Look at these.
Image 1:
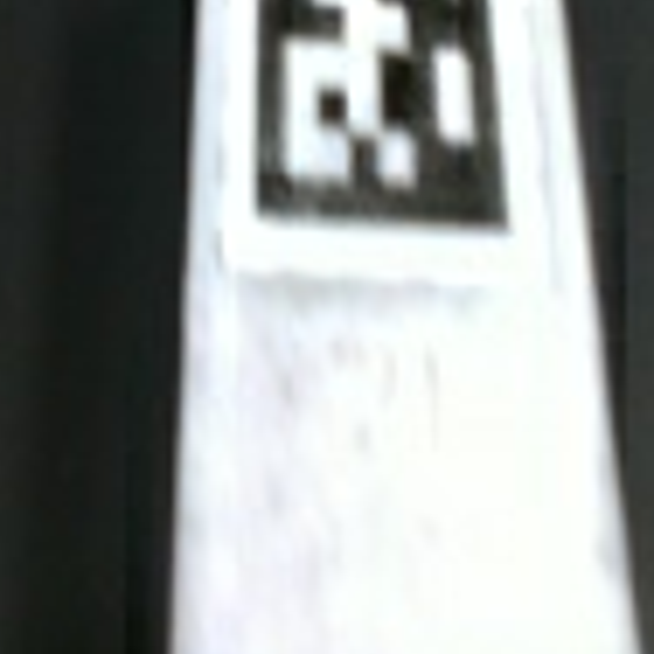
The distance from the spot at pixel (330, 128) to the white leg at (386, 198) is 0.5 centimetres.
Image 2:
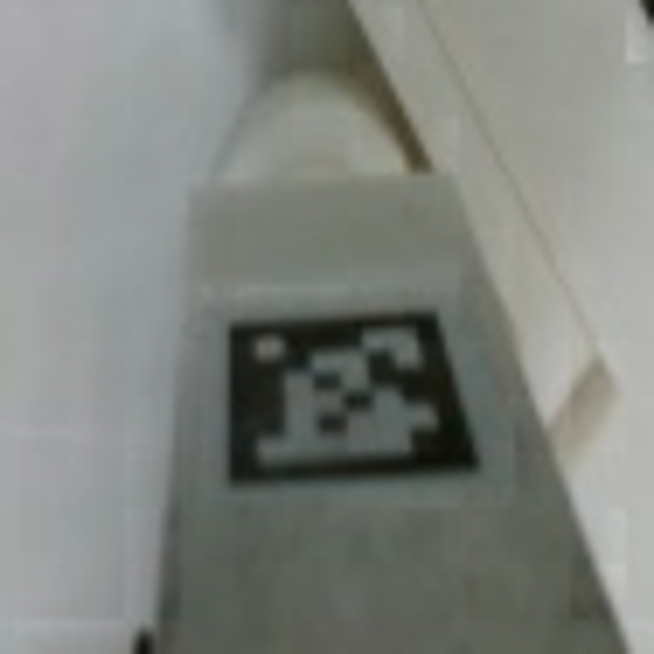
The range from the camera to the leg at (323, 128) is 15.0 centimetres.
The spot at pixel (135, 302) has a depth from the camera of 16.7 centimetres.
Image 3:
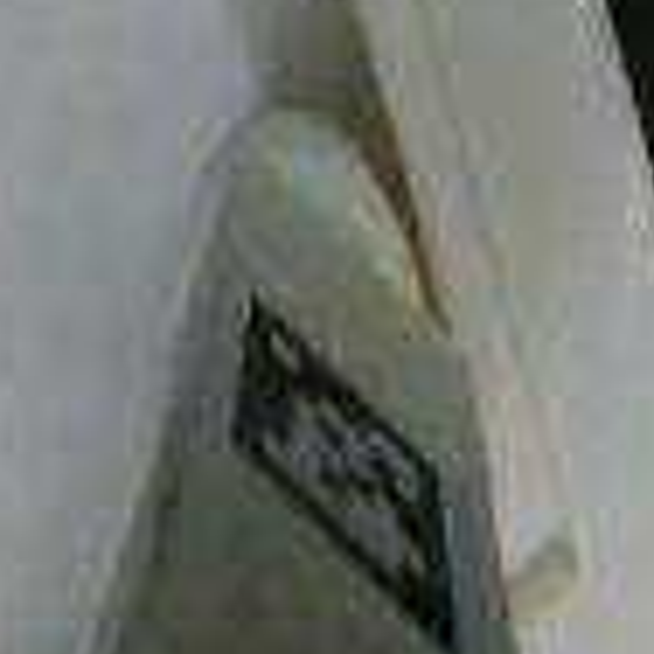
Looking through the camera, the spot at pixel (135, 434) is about 16.4 centimetres away.
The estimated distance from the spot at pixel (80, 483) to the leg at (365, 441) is 7.7 centimetres.
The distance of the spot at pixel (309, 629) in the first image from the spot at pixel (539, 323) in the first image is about 2.1 centimetres.
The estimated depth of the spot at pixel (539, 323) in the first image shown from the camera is 7.7 centimetres.
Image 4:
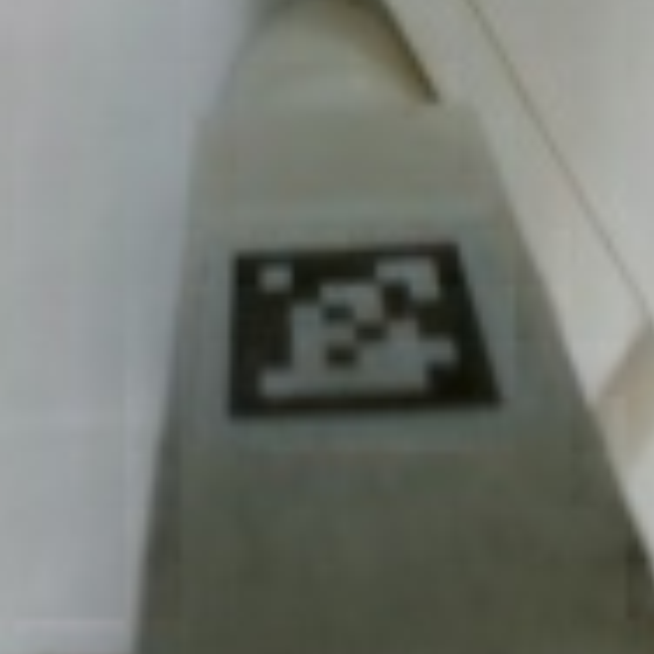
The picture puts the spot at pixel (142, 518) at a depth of 15.6 centimetres.
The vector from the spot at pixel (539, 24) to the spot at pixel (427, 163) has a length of 2.6 centimetres.
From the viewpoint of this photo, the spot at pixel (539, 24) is 11.9 centimetres away.
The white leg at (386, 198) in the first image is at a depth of 8.0 centimetres.
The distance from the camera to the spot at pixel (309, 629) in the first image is 6.8 centimetres.
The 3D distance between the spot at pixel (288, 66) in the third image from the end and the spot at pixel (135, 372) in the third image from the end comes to 3.5 centimetres.
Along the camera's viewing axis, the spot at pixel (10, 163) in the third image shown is 15.9 centimetres out.
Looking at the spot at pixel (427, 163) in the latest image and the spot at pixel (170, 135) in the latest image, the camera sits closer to the spot at pixel (427, 163) in the latest image.
